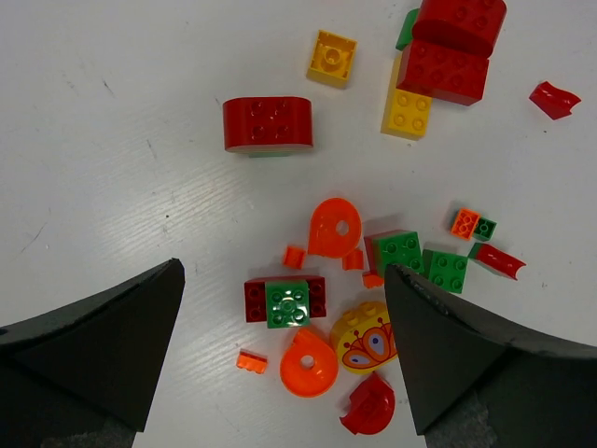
Question: Check if the small yellow brick near (x=332, y=56) is closer to camera than the red rounded brick near (x=268, y=123). Write 1 for yes and 0 for no.
Answer: 0

Question: Find the distance between pixel (x=562, y=105) and the camera. In millimeters, please.
Answer: approximately 312 millimetres

Question: Is the separation between the longer yellow brick near (x=408, y=110) and the camera under 200 millimetres? Write 1 for yes and 0 for no.
Answer: 0

Question: Give me the depth of pixel (x=91, y=235). In millimeters, please.
Answer: approximately 286 millimetres

Question: What's the length of the vector from pixel (x=562, y=105) to the dark red plate near (x=256, y=301)? In millimeters, please.
Answer: approximately 309 millimetres

